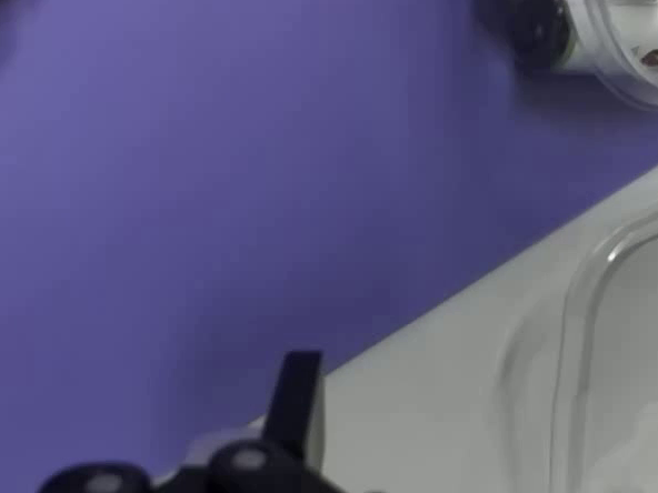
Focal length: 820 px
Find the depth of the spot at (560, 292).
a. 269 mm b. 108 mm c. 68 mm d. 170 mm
a

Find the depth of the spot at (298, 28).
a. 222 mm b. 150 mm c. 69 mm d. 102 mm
a

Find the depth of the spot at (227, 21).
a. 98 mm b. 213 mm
b

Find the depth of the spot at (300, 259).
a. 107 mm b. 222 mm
b

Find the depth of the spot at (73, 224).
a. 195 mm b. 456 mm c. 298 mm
a

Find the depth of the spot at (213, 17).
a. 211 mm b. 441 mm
a

